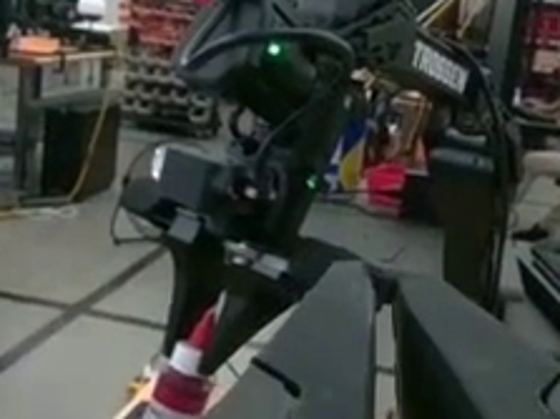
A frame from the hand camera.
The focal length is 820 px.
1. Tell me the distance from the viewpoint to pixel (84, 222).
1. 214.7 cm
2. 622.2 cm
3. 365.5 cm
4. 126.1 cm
3.
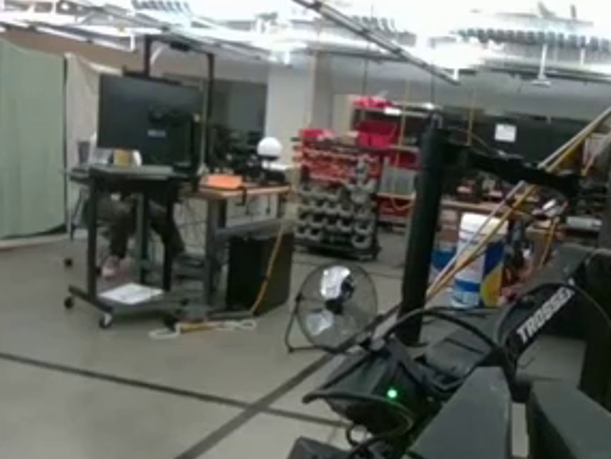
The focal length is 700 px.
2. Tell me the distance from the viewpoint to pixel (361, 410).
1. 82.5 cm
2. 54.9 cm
2.
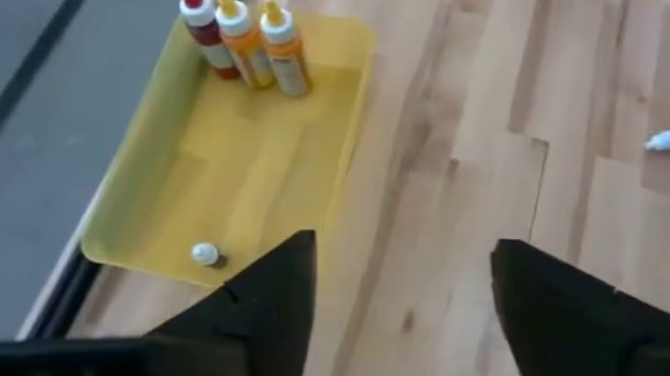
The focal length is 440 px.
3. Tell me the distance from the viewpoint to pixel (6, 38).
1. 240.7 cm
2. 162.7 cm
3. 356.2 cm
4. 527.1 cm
2.
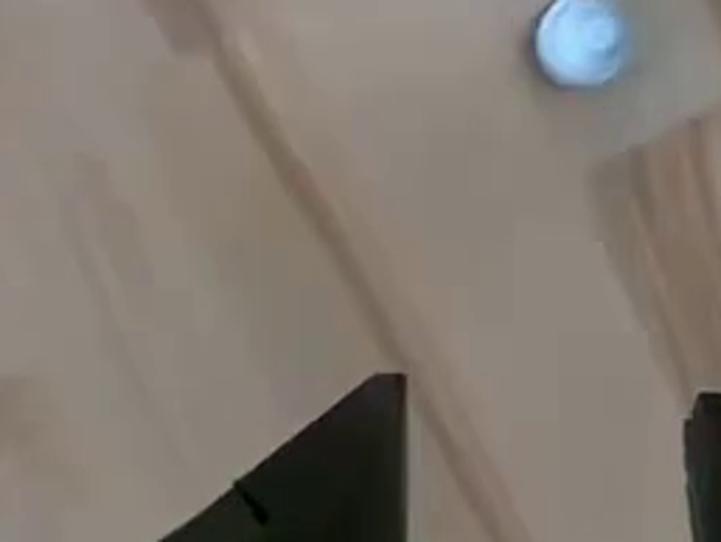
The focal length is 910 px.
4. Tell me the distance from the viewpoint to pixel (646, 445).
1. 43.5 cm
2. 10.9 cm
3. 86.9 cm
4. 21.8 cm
4.
